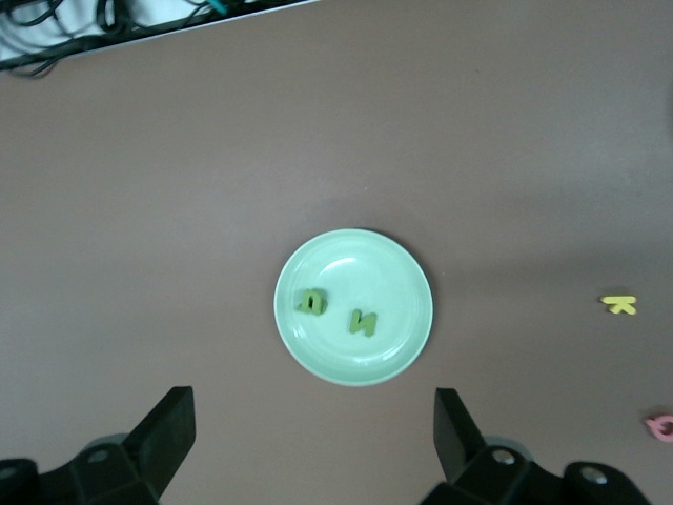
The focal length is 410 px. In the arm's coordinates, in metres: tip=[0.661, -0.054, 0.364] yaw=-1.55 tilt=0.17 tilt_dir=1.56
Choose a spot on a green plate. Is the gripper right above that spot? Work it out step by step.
Green plate: at (353, 268)
Where the gripper would land: (380, 282)
Offset right in the image: about -0.035 m
Offset up in the image: about 0.017 m
Image right, in the arm's axes = (cos(yaw), sin(yaw)) = (cos(-1.55), sin(-1.55)) = (0.021, -1.000)
Image up, in the arm's axes = (-sin(yaw), cos(yaw)) = (1.000, 0.021)
Move = offset right * image right + offset up * image up = -0.035 * (0.021, -1.000) + 0.017 * (1.000, 0.021) = (0.016, 0.035) m
Target = tip + move = (0.661, -0.054) + (0.016, 0.035) = (0.677, -0.019) m
Distance to move = sqrt(0.016^2 + 0.035^2) = 0.038 m
Lined up (within 0.02 m)? 0.038 >= 0.02, so no
